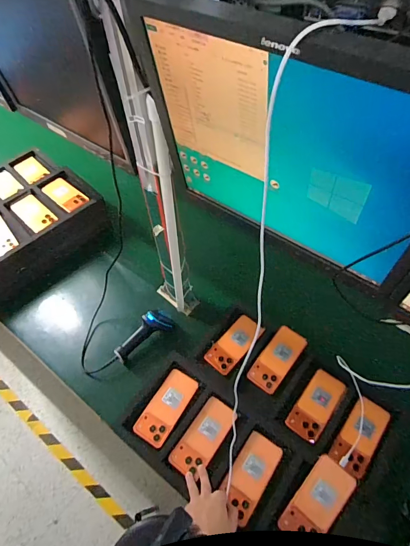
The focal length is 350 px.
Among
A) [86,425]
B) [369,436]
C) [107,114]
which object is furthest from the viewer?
[86,425]

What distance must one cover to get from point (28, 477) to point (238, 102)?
1639 mm

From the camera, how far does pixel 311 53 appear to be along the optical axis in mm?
286

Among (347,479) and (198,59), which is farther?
(347,479)

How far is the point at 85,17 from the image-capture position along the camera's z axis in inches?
17.04

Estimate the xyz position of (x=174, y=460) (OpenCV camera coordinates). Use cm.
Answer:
(-6.4, 38.7, 72.0)

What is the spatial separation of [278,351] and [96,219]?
2.225ft

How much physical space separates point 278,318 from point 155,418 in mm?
385

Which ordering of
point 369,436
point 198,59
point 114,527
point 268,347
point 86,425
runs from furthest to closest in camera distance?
point 86,425 > point 114,527 > point 268,347 > point 369,436 > point 198,59

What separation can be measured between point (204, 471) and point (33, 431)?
1146 millimetres

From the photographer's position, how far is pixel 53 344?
3.163ft

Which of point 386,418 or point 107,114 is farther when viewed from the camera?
point 386,418

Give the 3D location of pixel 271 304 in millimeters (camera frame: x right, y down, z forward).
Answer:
(173, 82, 907)

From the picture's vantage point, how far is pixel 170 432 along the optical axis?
29.66 inches

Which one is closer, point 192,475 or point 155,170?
point 155,170

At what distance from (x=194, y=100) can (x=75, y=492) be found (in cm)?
149.3

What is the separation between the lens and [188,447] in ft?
2.421

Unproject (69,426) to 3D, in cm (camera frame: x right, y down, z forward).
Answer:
(-58.9, 66.6, 151.2)

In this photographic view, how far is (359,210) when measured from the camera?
1.278 feet

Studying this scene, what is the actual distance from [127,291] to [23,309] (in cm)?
31.3

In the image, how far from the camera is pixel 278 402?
2.647 feet

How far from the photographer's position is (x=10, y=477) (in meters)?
1.431

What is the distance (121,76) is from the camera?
0.494 meters
